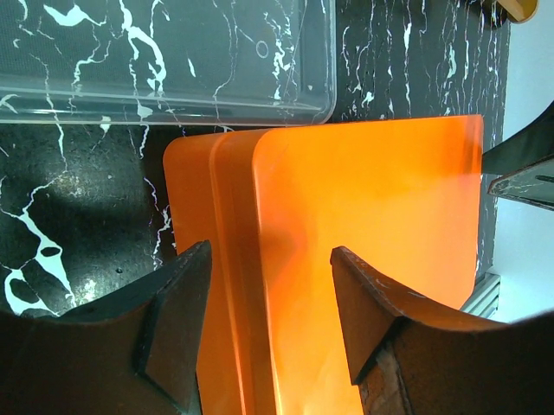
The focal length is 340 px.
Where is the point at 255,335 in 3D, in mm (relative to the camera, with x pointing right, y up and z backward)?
(-11, -59, -159)

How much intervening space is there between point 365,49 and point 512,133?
0.49m

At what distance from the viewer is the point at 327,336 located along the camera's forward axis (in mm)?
182

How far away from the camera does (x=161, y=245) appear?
19.1 cm

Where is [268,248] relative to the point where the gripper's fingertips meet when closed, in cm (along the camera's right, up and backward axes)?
(-0.2, 0.3, 0.3)

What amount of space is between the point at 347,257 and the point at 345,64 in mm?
218

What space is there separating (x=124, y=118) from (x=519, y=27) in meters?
0.73

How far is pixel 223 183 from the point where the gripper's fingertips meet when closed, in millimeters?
39

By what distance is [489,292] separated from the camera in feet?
2.23

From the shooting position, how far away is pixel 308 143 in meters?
0.15

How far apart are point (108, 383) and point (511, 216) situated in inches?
31.26

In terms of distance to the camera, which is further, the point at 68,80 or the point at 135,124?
the point at 135,124

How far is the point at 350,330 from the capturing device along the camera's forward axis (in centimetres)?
11.3

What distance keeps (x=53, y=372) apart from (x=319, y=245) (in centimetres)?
13.3

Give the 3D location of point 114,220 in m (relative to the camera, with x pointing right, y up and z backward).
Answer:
(-0.084, -0.005, -0.173)

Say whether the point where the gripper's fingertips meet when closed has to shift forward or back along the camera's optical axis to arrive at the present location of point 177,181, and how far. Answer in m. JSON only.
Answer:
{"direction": "forward", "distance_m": 0.029}

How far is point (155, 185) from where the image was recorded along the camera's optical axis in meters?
0.18

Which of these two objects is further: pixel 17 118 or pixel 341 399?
pixel 341 399

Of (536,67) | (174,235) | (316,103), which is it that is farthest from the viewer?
(536,67)

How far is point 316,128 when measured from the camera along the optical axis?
6.19 inches

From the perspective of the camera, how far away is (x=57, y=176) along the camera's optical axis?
15.3 centimetres

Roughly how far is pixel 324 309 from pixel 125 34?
173 mm

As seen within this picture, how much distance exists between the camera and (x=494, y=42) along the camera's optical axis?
0.55 meters

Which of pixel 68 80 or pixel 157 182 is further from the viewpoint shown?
pixel 157 182

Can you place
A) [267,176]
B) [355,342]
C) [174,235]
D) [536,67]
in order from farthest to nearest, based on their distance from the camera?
[536,67], [174,235], [267,176], [355,342]

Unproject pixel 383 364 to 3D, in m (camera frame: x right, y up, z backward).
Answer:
(0.025, -0.036, -0.079)

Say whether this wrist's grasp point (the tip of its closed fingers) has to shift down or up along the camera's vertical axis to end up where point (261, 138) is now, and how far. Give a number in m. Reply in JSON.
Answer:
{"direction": "up", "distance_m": 0.048}
